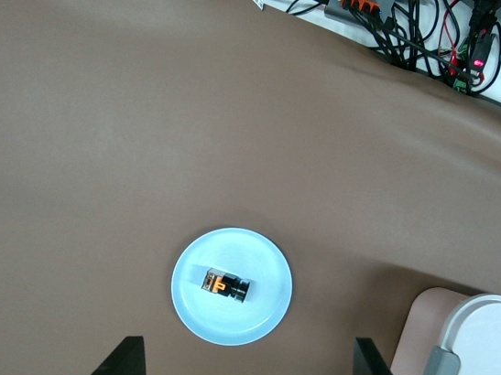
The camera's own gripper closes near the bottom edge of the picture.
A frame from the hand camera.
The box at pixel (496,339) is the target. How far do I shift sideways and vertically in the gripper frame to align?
299 mm to the right, 112 mm down

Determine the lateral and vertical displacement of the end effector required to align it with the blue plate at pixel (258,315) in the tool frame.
11 mm to the left, 120 mm down

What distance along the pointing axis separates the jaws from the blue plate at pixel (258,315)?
397 mm

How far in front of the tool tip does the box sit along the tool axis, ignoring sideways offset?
278 mm

